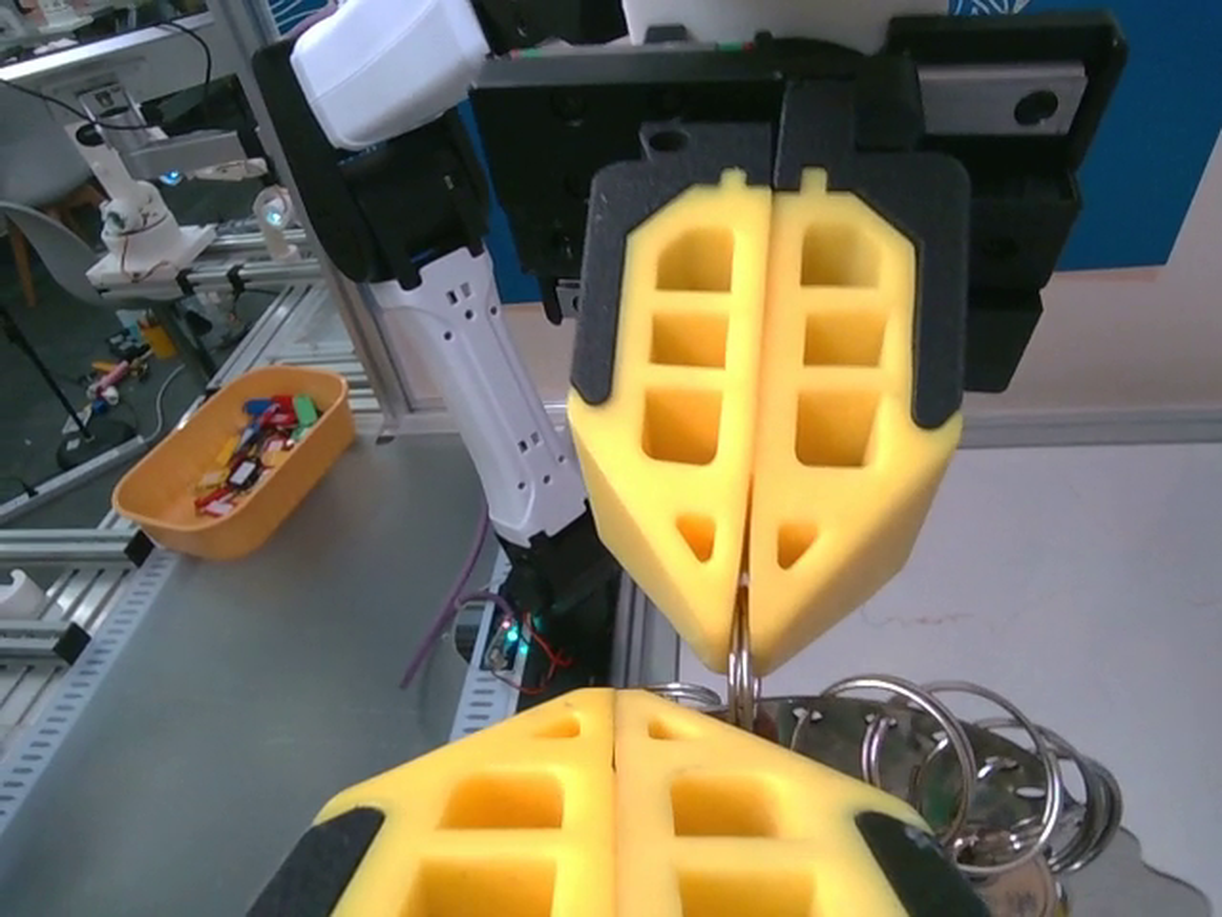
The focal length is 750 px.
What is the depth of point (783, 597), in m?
0.090
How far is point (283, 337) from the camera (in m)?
1.058
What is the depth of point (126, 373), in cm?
254.1
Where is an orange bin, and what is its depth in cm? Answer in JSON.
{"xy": [155, 495], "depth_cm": 77.1}
